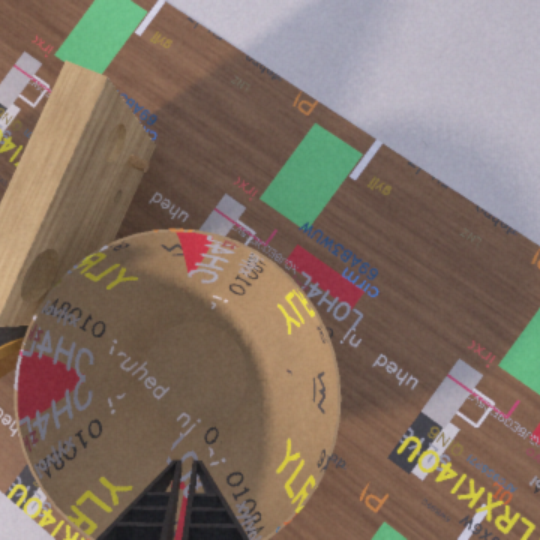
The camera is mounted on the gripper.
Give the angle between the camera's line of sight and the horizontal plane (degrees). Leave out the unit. 85
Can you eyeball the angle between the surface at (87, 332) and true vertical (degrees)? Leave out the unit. 35
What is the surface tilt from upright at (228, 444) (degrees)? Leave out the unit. 42
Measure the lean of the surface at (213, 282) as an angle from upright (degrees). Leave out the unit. 38
